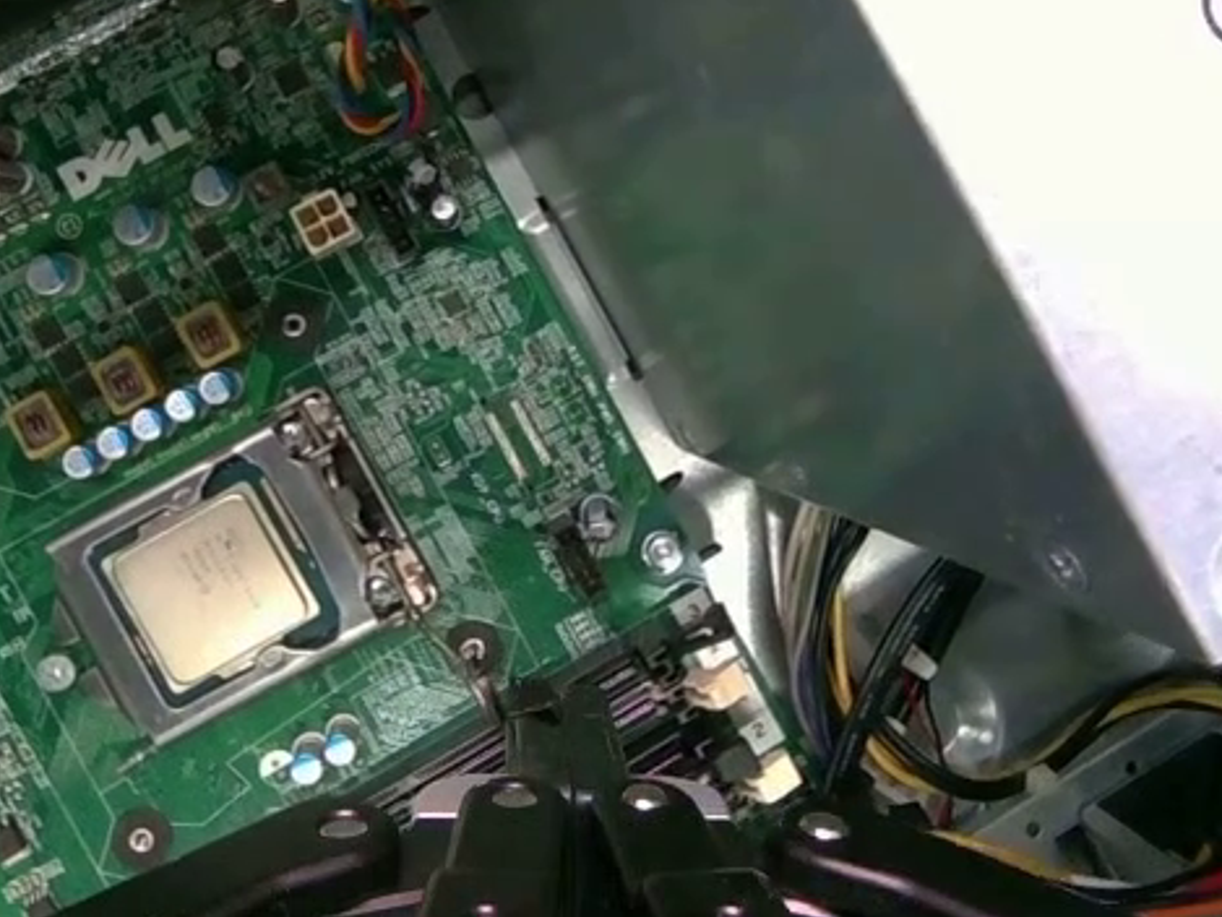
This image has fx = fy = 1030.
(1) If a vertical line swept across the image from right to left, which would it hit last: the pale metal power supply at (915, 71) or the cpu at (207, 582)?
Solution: the cpu
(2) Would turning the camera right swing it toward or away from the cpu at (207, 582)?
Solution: away from
